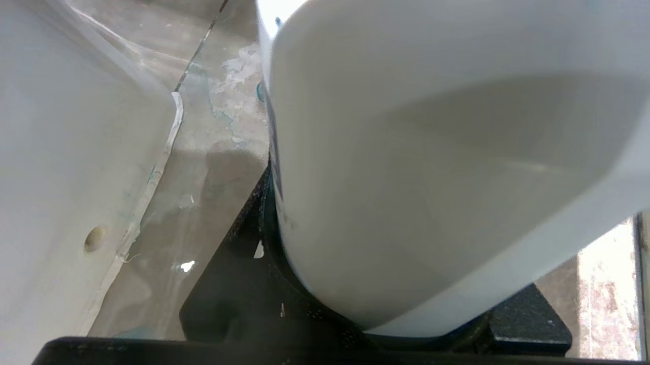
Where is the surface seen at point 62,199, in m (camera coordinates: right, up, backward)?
(-0.140, -0.010, -0.172)

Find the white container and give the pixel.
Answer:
[431, 178]

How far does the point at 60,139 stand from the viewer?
0.165 metres

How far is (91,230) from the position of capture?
0.195m

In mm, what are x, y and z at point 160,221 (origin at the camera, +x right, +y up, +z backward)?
(-116, -29, -229)

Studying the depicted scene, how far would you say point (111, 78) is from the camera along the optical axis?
0.192 meters

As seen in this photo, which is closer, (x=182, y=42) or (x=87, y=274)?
(x=87, y=274)

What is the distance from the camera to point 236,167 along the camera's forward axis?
24.7 centimetres

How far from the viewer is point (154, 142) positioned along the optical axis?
234 millimetres

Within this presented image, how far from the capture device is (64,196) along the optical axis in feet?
0.567

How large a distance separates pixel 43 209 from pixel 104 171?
40mm

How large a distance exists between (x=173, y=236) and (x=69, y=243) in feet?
0.194

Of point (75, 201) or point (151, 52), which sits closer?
point (75, 201)

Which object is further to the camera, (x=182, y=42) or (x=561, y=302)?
(x=182, y=42)

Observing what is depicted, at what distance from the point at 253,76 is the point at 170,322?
19.0 cm

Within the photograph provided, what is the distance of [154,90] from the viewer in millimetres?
227

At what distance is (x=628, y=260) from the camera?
21.2 centimetres

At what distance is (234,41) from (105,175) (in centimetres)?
14.8
